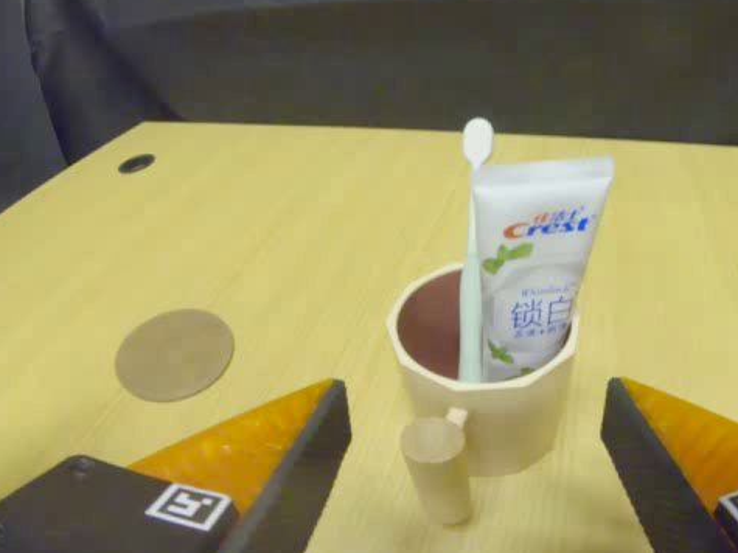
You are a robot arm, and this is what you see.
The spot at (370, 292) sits 13.9 in from the camera.
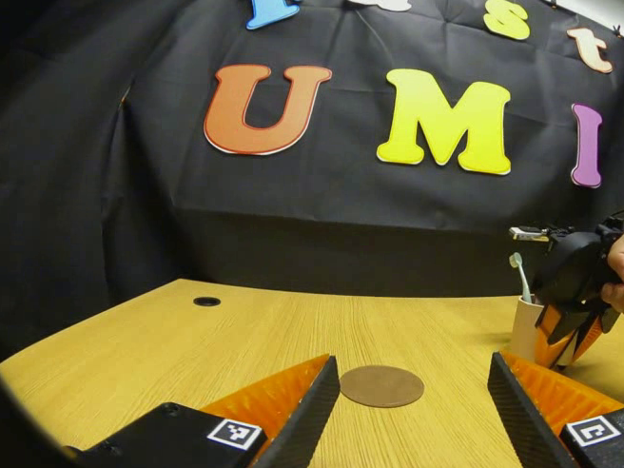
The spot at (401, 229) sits 25.3 in from the camera.
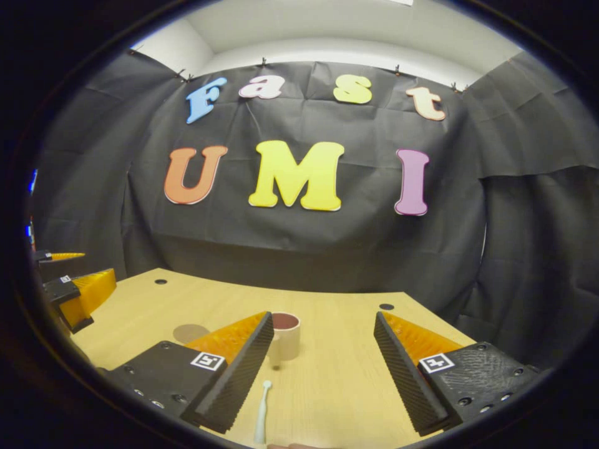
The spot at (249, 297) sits 25.4 in from the camera.
